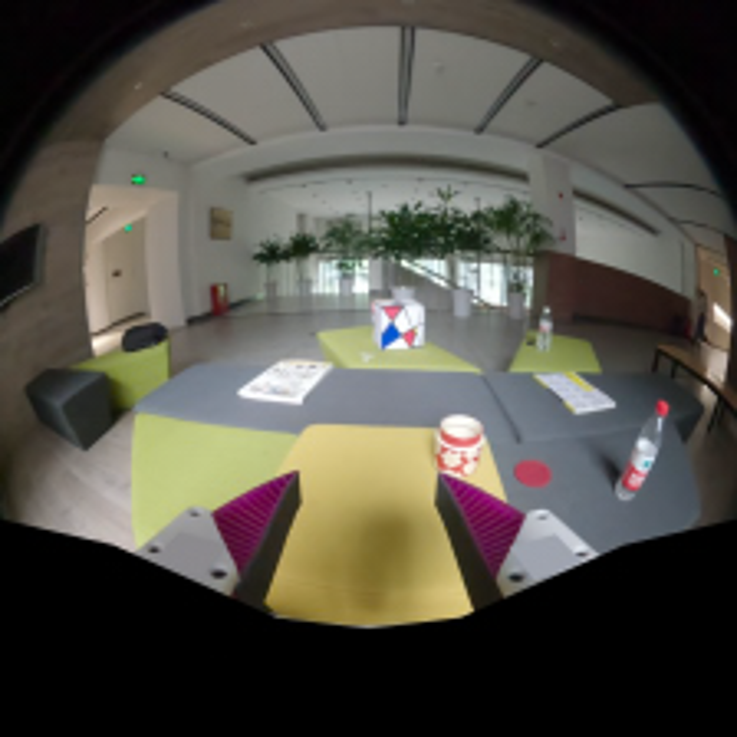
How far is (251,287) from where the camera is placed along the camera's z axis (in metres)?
6.327

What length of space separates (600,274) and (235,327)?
648.9cm

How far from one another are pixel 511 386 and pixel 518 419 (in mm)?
247

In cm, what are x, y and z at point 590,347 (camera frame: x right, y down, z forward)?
(144.1, -13.3, 145.0)

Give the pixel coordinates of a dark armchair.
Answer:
[74, 403]

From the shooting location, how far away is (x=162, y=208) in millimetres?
3405

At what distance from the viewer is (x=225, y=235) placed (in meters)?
4.876

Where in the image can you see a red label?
[636, 475]

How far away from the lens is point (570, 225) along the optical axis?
3510 millimetres

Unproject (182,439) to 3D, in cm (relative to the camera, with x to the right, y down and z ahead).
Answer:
(-53.5, 20.6, 68.0)

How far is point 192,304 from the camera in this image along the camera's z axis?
4.384 m

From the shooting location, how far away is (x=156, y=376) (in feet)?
5.155

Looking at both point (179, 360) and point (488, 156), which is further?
point (488, 156)

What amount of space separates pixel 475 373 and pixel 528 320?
12.401ft

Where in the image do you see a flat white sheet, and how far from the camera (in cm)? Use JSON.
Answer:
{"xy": [284, 383], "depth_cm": 100.3}

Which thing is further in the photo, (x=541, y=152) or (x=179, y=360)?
(x=541, y=152)

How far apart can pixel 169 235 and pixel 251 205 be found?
2572mm

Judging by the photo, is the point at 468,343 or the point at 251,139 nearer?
the point at 468,343

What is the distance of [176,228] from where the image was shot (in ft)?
11.735

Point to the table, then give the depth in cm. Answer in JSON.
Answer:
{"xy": [199, 429], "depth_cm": 73.3}

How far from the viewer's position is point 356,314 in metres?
4.612
